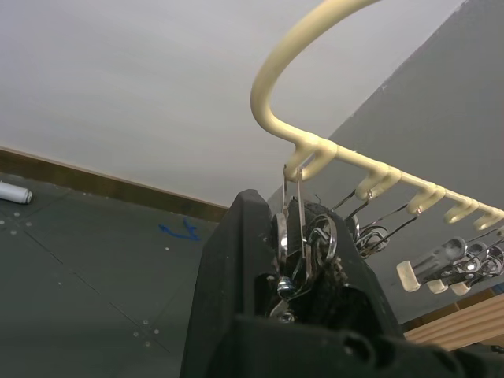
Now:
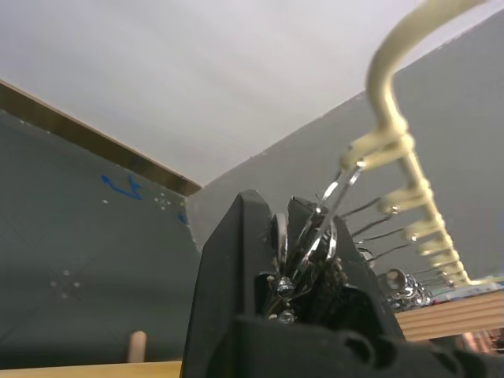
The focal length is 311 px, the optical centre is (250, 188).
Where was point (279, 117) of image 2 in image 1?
[310, 131]
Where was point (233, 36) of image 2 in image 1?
[245, 69]
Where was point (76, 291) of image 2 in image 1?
[157, 338]
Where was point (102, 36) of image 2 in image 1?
[133, 103]
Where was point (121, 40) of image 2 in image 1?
[149, 102]
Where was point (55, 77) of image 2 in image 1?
[103, 149]
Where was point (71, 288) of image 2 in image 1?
[152, 336]
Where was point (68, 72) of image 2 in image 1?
[112, 142]
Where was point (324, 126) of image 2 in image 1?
[358, 127]
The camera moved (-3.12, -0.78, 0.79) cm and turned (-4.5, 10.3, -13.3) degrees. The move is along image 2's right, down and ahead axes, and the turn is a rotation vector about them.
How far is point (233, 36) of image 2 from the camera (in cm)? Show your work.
In image 1: (245, 69)
Lens distortion: small
With the camera's turn undone = (245, 69) rotated by (4.5, -10.3, 13.3) degrees = (220, 34)
Shift in x = 220 - 233 = -13 px
Pixels from centre = 220 - 250 = -30 px
Depth = (focal length * move right - pixels from centre * move ahead) / shift = (311 * (-3.12) - (-30) * 0.79) / (-13) = (-970.32 - (-23.7)) / (-13) = -946.62 / (-13) = 72.8 cm
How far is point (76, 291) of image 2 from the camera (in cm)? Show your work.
In image 1: (157, 338)
Lens distortion: small
With the camera's turn undone = (157, 338) rotated by (4.5, -10.3, 13.3) degrees = (65, 287)
Shift in x = 65 - 76 = -11 px
Pixels from centre = 65 - 250 = -185 px
Depth = (focal length * move right - pixels from centre * move ahead) / shift = (311 * (-3.12) - (-185) * 0.79) / (-11) = (-970.32 - (-146.15)) / (-11) = -824.17 / (-11) = 74.9 cm
